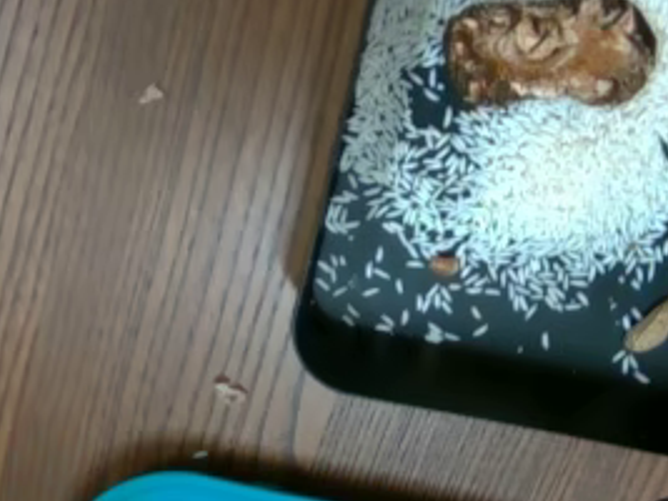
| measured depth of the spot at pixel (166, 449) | 32.2 cm |
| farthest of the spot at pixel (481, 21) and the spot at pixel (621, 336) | the spot at pixel (621, 336) |
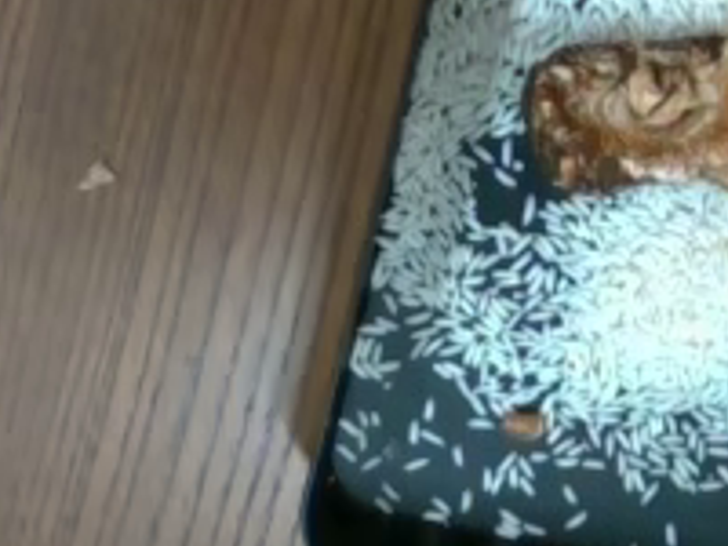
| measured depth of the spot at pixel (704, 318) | 30.2 cm |
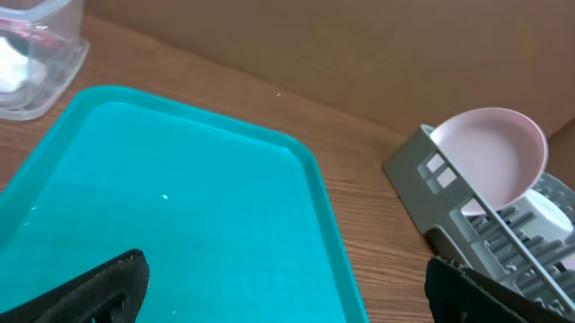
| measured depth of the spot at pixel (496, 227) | 36.6 cm |
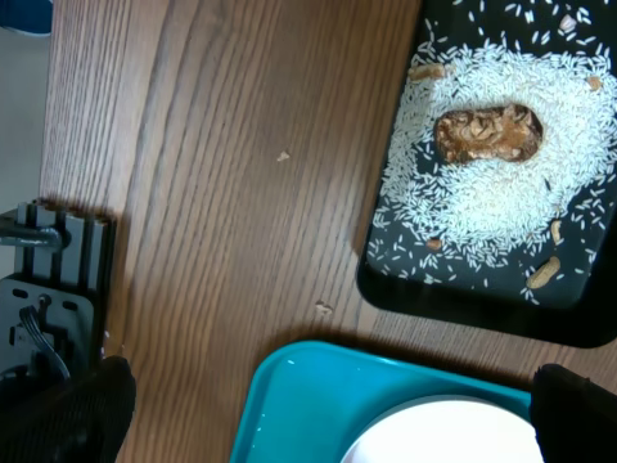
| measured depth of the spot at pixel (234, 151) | 29.6 cm |
